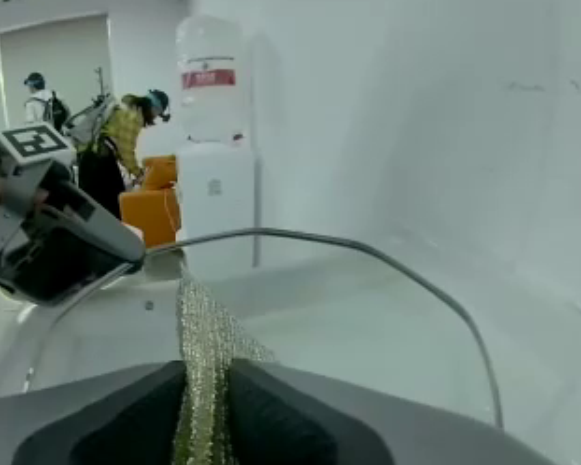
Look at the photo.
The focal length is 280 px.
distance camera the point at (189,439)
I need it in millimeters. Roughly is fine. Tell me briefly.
Estimated at 84 millimeters.
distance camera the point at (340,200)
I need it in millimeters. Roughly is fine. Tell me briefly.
Estimated at 632 millimeters.
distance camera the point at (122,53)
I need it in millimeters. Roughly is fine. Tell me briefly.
Estimated at 2923 millimeters.
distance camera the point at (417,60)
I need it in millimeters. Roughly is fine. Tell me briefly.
Estimated at 381 millimeters.
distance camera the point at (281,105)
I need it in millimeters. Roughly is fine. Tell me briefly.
Estimated at 849 millimeters.
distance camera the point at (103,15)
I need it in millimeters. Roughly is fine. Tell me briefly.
Estimated at 2647 millimeters.
